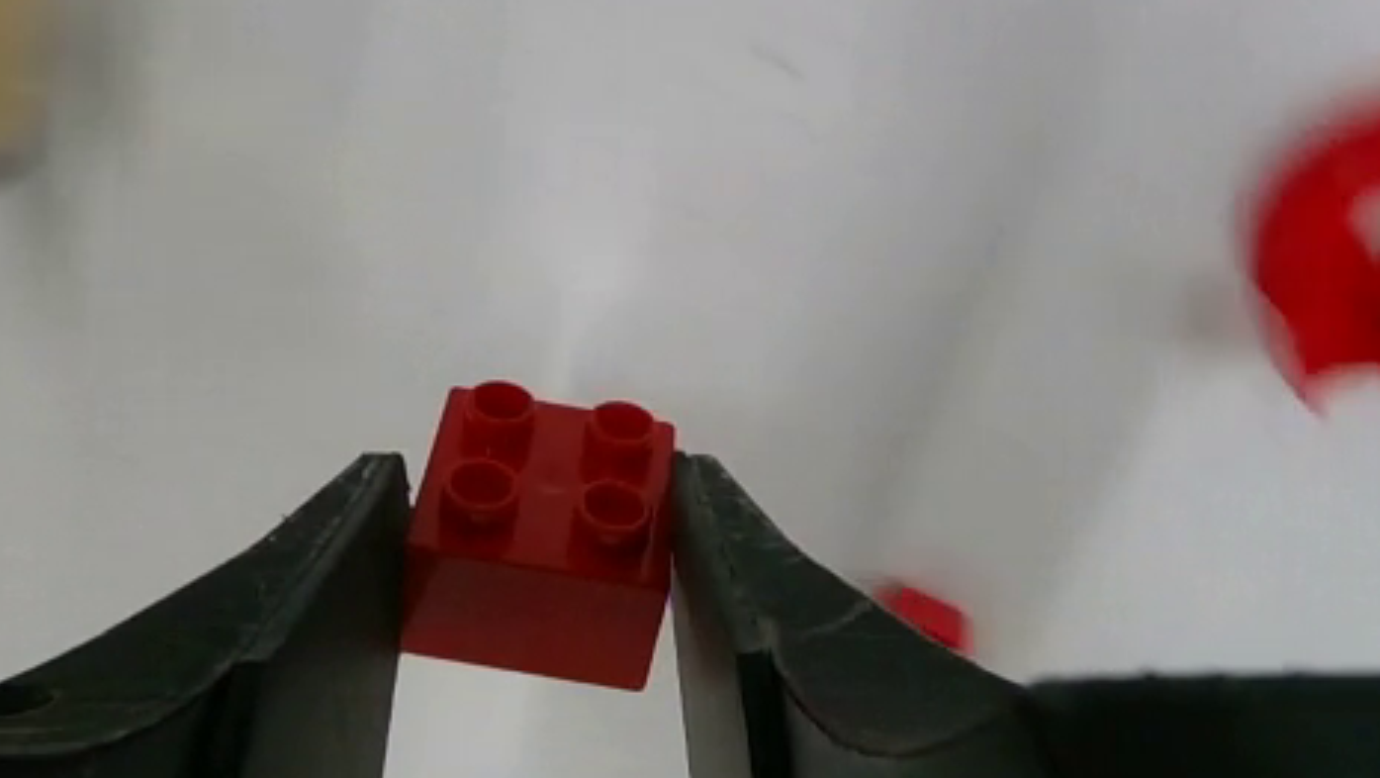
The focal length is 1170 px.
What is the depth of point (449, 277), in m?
0.228
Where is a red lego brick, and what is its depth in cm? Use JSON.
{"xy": [541, 530], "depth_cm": 13.3}
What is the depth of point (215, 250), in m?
0.236
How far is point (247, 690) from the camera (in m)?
0.077
